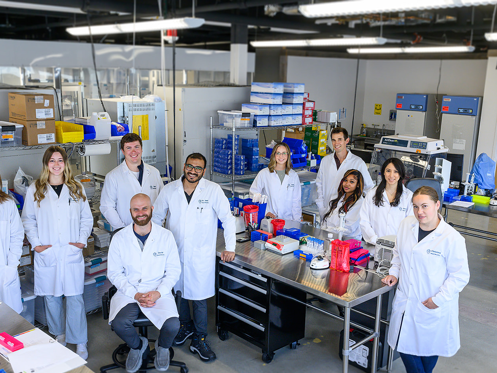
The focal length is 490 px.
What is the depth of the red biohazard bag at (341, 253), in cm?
357.6
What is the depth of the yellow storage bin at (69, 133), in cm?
432.4
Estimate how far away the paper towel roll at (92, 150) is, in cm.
477.7
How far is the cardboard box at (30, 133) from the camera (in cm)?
411.7
